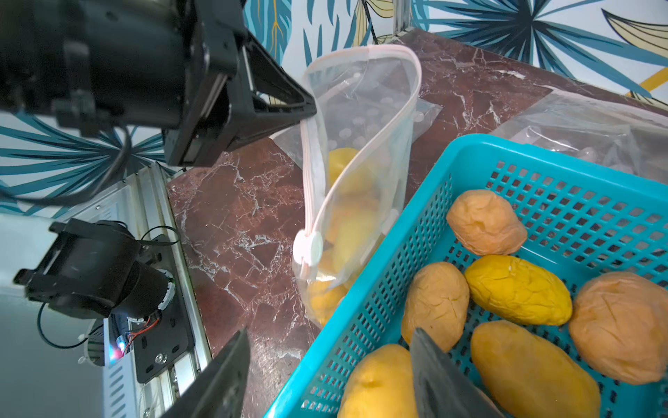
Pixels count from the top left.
| distance from camera to the spot at [214, 299] | 0.337 m. |
| the spot at [165, 266] distance to camera | 0.371 m. |
| d(the spot at [93, 14], the spot at [109, 201]) | 0.550 m. |
| excess range of the spot at [93, 14] relative to the spot at [219, 386] | 0.020 m. |
